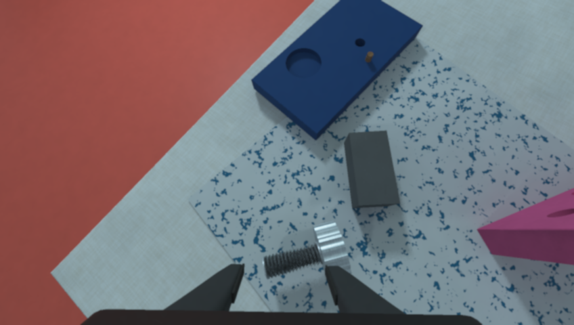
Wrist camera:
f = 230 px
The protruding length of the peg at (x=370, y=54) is 7 mm.
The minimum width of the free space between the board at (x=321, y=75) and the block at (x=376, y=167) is 20 mm.
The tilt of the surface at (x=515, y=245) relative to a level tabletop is 90°.
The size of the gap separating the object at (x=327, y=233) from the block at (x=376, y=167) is 22 mm.
